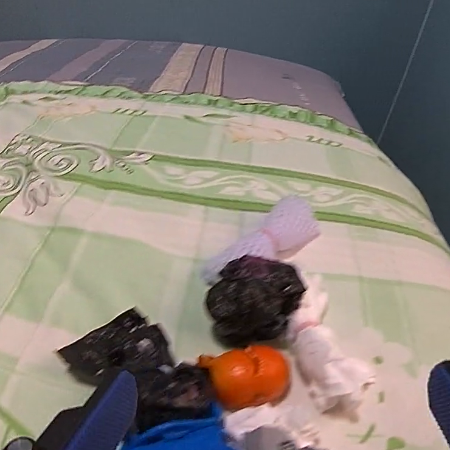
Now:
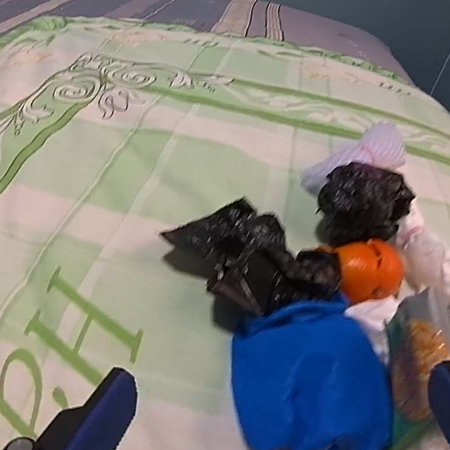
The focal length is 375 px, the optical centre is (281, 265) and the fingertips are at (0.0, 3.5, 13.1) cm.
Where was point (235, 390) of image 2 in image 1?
out of view
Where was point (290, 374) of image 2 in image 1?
out of view
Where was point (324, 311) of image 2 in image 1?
[192, 427]
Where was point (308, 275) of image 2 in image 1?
[167, 401]
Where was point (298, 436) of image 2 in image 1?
out of view
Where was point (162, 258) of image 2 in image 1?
[67, 370]
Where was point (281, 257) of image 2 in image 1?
[149, 381]
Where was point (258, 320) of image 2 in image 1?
[136, 435]
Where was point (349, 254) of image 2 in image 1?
[231, 362]
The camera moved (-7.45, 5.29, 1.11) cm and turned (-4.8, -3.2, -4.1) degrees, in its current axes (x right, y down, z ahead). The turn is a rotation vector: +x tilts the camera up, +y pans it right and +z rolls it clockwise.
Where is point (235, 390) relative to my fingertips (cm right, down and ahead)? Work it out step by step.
Same point in image 1: out of view, so can't triangulate
Depth by eye ≈ 18.1 cm
Right of the camera ≈ -2.3 cm
Down from the camera ≈ 6.3 cm
From the fingertips = (right, down, depth) - fingertips = (-2.3, 6.3, 18.1) - (0.0, 3.5, 13.1) = (-2.3, 2.8, 5.0) cm
Would the fingertips close on that exact spot? no
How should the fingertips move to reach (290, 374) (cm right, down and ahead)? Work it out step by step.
Same point in image 1: out of view, so can't triangulate
Depth by eye ≈ 17.2 cm
Right of the camera ≈ 0.5 cm
Down from the camera ≈ 5.2 cm
From the fingertips = (right, down, depth) - fingertips = (0.5, 5.2, 17.2) - (0.0, 3.5, 13.1) = (0.5, 1.7, 4.1) cm
Would the fingertips close on that exact spot? no
